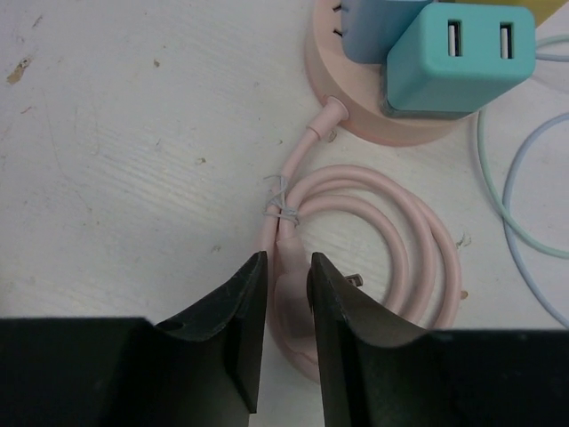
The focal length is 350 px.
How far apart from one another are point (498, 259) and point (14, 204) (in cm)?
24.8

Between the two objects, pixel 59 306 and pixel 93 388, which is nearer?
pixel 93 388

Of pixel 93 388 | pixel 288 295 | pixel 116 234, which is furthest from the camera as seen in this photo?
pixel 116 234

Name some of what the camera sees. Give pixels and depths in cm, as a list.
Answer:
- teal adapter (457,58): 11.3 cm
- blue adapter (377,21): 13.0 cm
- pink round socket (351,124): 17.7 cm

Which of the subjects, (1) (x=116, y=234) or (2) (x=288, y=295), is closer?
(2) (x=288, y=295)

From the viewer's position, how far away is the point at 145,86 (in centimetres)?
17.9

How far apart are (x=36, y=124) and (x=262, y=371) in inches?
6.58

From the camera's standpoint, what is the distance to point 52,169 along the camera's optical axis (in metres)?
0.172

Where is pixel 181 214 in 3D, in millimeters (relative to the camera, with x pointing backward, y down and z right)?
(-175, -2, -55)

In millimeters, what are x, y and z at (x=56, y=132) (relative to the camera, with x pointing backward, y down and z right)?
(-174, -44, -118)

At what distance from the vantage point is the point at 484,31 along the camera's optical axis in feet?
0.374

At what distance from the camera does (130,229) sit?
6.80 inches

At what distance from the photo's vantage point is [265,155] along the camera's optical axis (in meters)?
0.180

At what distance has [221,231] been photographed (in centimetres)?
17.6

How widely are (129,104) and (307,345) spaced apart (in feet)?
0.485

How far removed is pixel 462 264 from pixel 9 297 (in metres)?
0.227

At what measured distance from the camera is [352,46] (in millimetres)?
150

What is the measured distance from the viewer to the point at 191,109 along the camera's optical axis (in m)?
0.180
